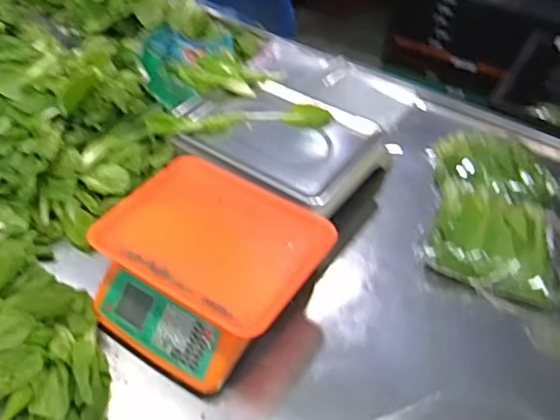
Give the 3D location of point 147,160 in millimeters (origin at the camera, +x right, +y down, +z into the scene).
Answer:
(-226, -84, 933)

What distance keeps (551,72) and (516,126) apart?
316 mm

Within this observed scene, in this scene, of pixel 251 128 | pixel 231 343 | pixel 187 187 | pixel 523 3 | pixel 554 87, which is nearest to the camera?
pixel 231 343

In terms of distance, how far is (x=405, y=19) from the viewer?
1626 millimetres

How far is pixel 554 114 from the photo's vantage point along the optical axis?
120.7cm

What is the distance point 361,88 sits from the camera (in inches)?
45.44

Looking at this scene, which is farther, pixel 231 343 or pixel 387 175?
pixel 387 175

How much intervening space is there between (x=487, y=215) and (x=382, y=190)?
0.197m

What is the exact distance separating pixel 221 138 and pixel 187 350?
36.7 centimetres

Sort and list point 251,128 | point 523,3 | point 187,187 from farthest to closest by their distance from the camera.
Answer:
point 523,3, point 251,128, point 187,187

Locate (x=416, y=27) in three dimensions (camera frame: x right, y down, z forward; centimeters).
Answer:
(40.0, -53.7, 161.1)

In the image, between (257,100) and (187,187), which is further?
(257,100)

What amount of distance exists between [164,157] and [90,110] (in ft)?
0.459

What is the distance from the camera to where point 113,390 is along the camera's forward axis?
28.47 inches

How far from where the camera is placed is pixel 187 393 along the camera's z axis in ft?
2.386

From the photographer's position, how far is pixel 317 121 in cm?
94.0

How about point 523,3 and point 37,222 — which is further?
point 523,3

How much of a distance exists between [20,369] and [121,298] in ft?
0.488

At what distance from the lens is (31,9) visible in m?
1.340

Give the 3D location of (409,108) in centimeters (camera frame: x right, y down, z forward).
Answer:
(25.8, -20.3, 109.7)

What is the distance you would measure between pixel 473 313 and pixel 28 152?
0.729m

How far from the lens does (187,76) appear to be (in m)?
0.978

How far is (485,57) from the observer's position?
1.972 m
